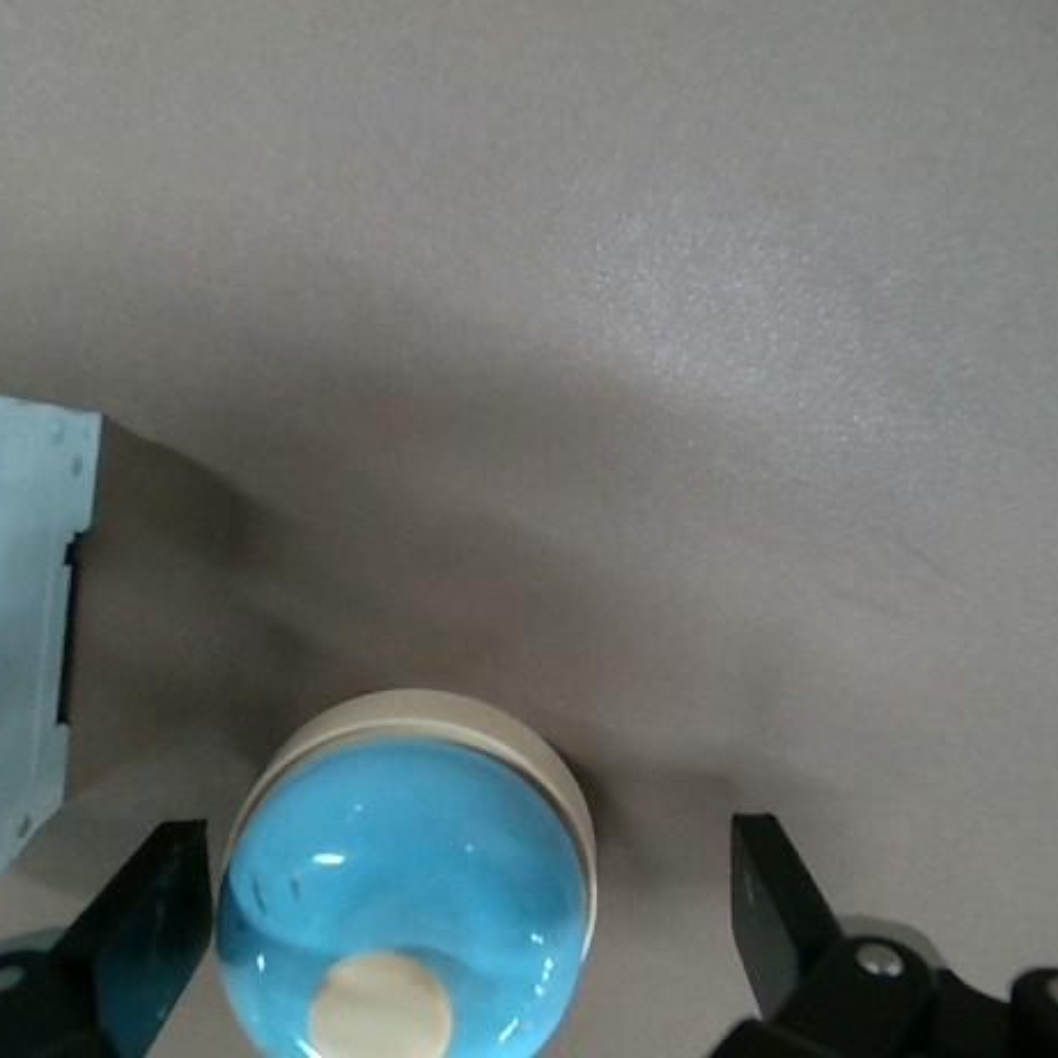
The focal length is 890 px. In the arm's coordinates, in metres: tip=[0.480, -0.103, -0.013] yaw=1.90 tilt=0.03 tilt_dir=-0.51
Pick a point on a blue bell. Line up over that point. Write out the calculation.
Blue bell: pixel (405, 877)
Where the gripper would land: (469, 833)
Error right in the image: about -0.006 m
Error up in the image: about 0.013 m, ignoring height (the point only appears below the landing spot because of the viewpoint)
Image right, in the arm's axes = (cos(yaw), sin(yaw)) = (cos(1.90), sin(1.90)) = (-0.323, 0.946)
Image up, in the arm's axes = (-sin(yaw), cos(yaw)) = (-0.946, -0.323)
Move = error right * image right + error up * image up = -0.006 * (-0.323, 0.946) + 0.013 * (-0.946, -0.323) = (-0.010, -0.010) m
Goal = tip + move = (0.480, -0.103) + (-0.010, -0.010) = (0.470, -0.113) m
Length of the move = sqrt((-0.010)^2 + (-0.010)^2) = 0.014 m
Already lined up (within 0.02 m)? 0.014 < 0.02, so yes
